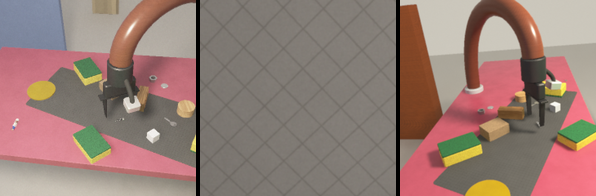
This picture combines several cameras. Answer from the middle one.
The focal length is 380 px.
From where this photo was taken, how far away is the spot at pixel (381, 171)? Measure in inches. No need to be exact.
~5 inches
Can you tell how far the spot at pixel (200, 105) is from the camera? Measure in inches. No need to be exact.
~5 inches
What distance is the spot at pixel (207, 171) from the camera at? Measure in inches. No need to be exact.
~5 inches
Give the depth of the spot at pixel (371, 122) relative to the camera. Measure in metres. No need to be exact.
~0.12 metres
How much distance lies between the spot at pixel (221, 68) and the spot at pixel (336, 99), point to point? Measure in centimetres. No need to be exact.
~4 centimetres
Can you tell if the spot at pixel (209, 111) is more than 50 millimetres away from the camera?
Yes
